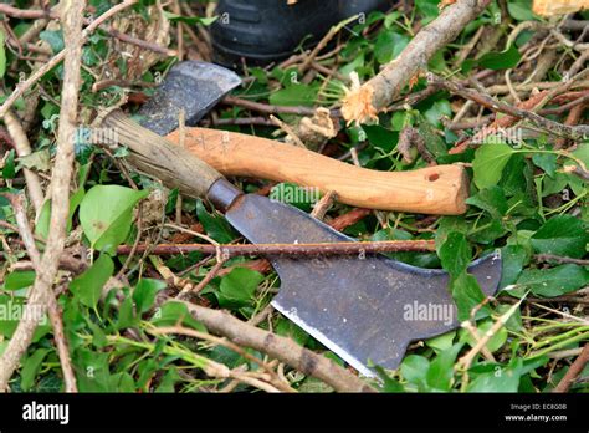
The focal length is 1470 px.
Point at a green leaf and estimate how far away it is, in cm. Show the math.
Pixel: (108, 215)
Edge pixels: (93, 246), (122, 187)
Size in pixels = sqrt((122 - 93)**2 + (246 - 187)**2) = 66 px
True size ~ 6.1 cm
Distance from the camera = focal length * true size / size in pixels = 1470 * 6.1 / 66 = 135.9 cm
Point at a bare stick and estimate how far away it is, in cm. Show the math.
Pixel: (288, 248)
Edge pixels: (117, 250), (433, 245)
Size in pixels = sqrt((433 - 117)**2 + (250 - 245)**2) = 316 px
True size ~ 29.9 cm
Distance from the camera = focal length * true size / size in pixels = 1470 * 29.9 / 316 = 139.1 cm
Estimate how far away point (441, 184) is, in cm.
140.3
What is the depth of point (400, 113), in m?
1.56
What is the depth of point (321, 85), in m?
1.67
